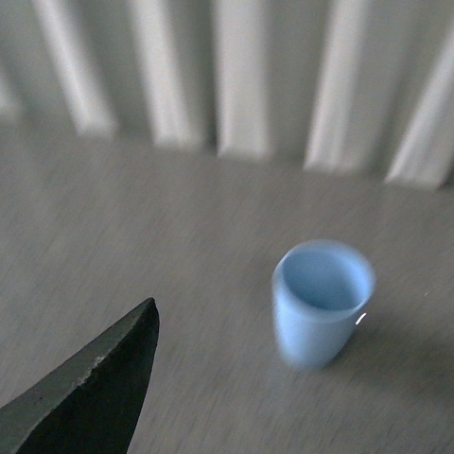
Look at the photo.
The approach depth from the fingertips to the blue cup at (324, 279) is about 21.2 cm.
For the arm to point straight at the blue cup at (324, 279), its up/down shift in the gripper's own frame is 14.9 cm down.
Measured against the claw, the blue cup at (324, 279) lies right.
